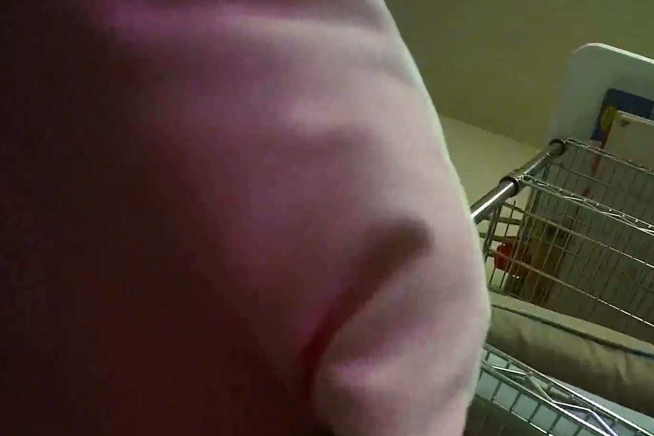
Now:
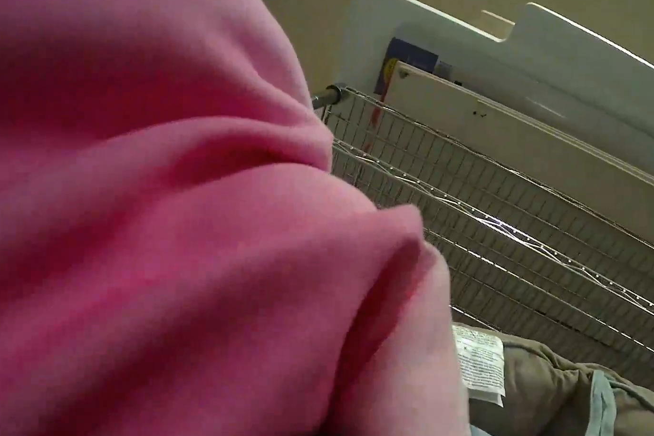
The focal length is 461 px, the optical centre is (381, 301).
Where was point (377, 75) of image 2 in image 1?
[594, 124]
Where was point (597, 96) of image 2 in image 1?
out of view
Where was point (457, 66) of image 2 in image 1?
out of view
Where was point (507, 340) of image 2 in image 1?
out of view
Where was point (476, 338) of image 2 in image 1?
out of view
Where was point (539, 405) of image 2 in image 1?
out of view
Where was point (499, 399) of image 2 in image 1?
out of view
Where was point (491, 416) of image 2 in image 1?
out of view
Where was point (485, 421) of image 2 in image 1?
out of view
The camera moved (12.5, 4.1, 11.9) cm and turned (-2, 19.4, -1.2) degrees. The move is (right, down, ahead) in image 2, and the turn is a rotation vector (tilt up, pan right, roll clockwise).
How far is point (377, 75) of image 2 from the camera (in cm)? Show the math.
In image 1: (594, 124)
Lens distortion: too large to triangulate
Depth ≈ 83.6 cm
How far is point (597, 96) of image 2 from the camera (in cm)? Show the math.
In image 1: out of view, so can't triangulate
Depth ≈ 74.0 cm
